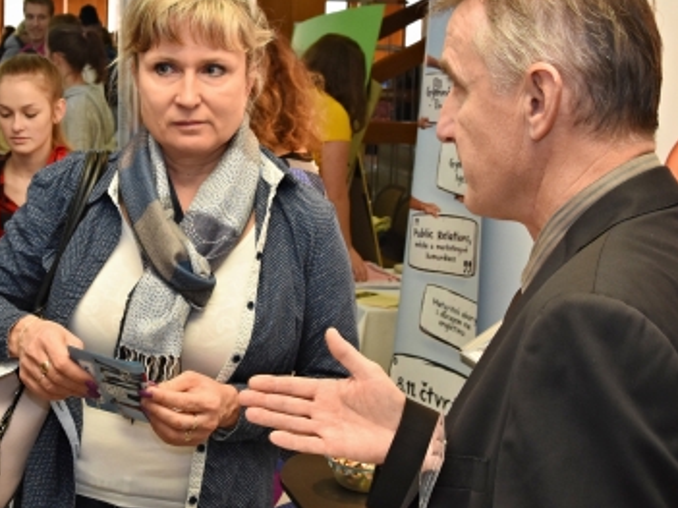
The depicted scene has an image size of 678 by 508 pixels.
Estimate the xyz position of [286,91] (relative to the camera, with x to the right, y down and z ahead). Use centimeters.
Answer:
(-12, -38, 290)

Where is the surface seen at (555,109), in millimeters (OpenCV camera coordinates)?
(199, -134, 1167)

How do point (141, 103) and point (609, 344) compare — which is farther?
point (141, 103)

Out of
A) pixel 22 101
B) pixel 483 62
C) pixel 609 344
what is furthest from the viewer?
pixel 22 101

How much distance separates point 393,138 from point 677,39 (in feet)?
13.7

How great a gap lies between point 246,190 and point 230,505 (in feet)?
1.66

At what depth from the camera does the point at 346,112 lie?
5.46m

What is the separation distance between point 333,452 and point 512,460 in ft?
1.67

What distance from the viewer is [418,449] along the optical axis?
4.84 feet

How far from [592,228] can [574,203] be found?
0.13 feet

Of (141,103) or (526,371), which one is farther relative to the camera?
(141,103)

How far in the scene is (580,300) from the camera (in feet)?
3.33

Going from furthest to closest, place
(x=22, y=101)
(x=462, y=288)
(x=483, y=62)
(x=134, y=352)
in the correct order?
(x=462, y=288)
(x=22, y=101)
(x=134, y=352)
(x=483, y=62)

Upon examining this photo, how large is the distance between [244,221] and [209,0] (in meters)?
0.37

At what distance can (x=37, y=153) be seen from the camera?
3378 mm

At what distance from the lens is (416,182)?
4.19m

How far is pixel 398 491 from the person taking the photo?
4.83 feet

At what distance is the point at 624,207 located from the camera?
1.14 metres

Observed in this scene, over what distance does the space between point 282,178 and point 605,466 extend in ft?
3.76

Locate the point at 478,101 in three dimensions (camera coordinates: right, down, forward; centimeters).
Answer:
(13, -15, 122)

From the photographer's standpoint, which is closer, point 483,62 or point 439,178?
point 483,62

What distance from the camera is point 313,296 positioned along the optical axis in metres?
2.01

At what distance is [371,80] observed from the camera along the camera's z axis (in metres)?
5.99
